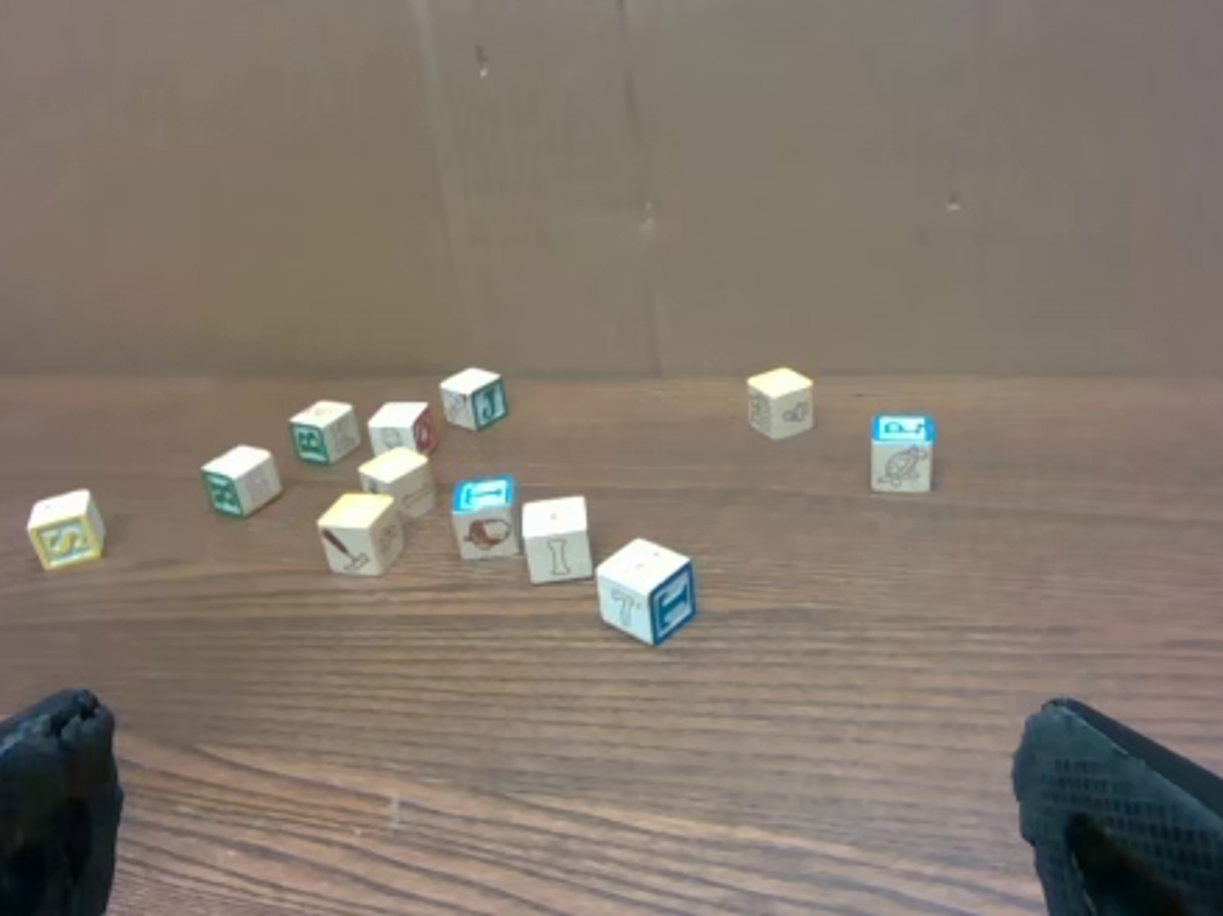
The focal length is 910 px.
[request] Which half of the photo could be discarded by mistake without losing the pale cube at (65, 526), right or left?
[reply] Right
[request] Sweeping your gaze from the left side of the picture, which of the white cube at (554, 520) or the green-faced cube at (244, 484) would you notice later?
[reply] The white cube
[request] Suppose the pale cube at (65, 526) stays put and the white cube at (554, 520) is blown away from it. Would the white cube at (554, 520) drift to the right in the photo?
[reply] Yes
